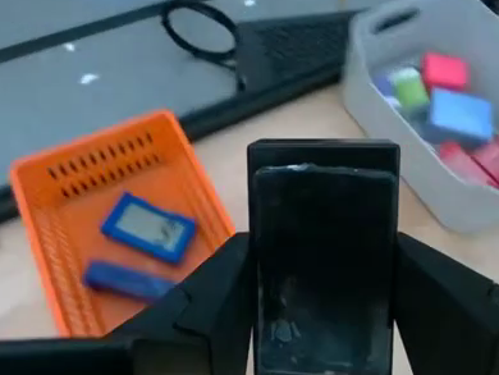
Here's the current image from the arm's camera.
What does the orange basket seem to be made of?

Plastic.

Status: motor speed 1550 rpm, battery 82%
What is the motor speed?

The motor speed is 1550 rpm.

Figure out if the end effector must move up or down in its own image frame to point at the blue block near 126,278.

down

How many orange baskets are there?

There is one orange basket.

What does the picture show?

A black gripper is above a pale surface with an orange basket holding two blue items, a light grey bin of colourful blocks, and a dark-edged grey panel behind them.

